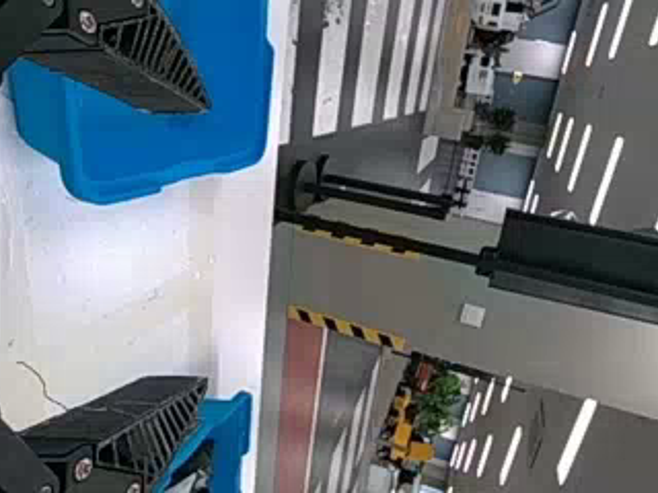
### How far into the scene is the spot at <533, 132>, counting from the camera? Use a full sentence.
From where the picture was taken, the spot at <533, 132> is about 391.3 in away.

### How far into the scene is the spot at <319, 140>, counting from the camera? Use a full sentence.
From where the picture was taken, the spot at <319, 140> is about 112.1 in away.

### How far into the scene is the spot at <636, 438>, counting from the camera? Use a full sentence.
From where the picture was taken, the spot at <636, 438> is about 127.7 in away.

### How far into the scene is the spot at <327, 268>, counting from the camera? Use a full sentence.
From where the picture was taken, the spot at <327, 268> is about 109.8 in away.

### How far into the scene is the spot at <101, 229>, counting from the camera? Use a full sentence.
From where the picture was taken, the spot at <101, 229> is about 16.1 in away.

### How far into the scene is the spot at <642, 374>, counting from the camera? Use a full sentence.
From where the picture was taken, the spot at <642, 374> is about 88.8 in away.

